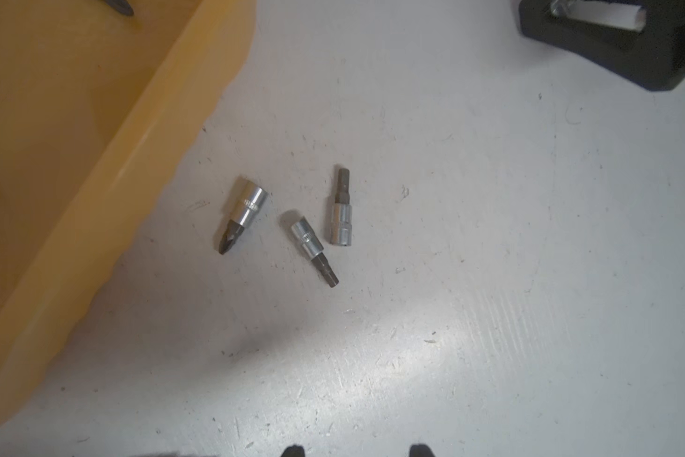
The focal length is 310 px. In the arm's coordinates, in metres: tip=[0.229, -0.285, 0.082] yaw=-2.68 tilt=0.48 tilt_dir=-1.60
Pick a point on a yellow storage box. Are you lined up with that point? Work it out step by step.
Yellow storage box: pixel (67, 96)
Spot straight below the gripper: (298, 366)
Offset right in the image ≈ -0.095 m
Offset up in the image ≈ 0.114 m
Image right, in the arm's axes = (cos(yaw), sin(yaw)) = (cos(-2.68), sin(-2.68)) = (-0.895, -0.445)
Image up, in the arm's axes = (-sin(yaw), cos(yaw)) = (0.445, -0.895)
Move = offset right × image right + offset up × image up = -0.095 × (-0.895, -0.445) + 0.114 × (0.445, -0.895) = (0.136, -0.060) m
Goal = tip + move = (0.229, -0.285) + (0.136, -0.060) = (0.365, -0.345) m
Distance to move = √(0.136² + (-0.060)²) = 0.149 m
Lined up (within 0.02 m)? 0.149 ≥ 0.02, so no
